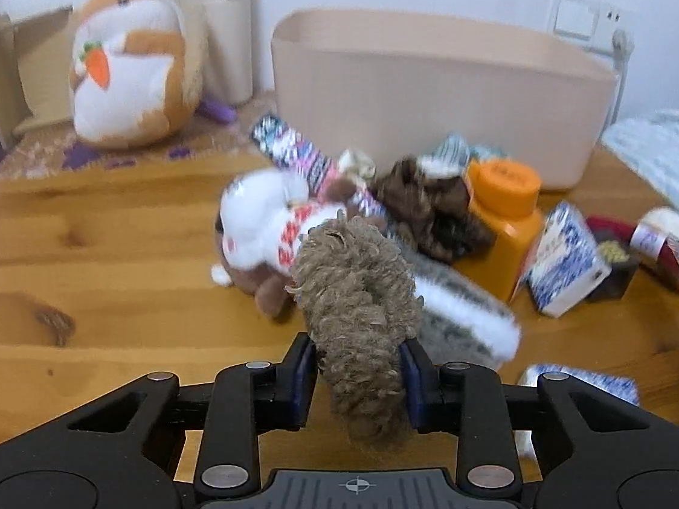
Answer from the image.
In a depth image where larger numbers mean farther from the camera, which would have the larger value, the brown-and-white squirrel plush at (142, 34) or the fuzzy brown scrunchie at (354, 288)? Return JSON.
=> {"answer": "the brown-and-white squirrel plush"}
Numbering them 1 and 2 from the left in this photo, which gets number 1, the fuzzy brown scrunchie or the brown-and-white squirrel plush? Return JSON.
=> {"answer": "the brown-and-white squirrel plush"}
Is this statement false or true: the fuzzy brown scrunchie is larger than the brown-and-white squirrel plush in real life? Return JSON.
=> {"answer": "false"}
To list the brown-and-white squirrel plush ahead of the fuzzy brown scrunchie when naming things across the image from one edge to the other, which edge, right or left, do you begin at? Return JSON.
=> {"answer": "left"}
In a depth visualization where nearer surfaces are drawn brighter, which would appear darker, the fuzzy brown scrunchie or the brown-and-white squirrel plush? Return JSON.
=> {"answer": "the brown-and-white squirrel plush"}
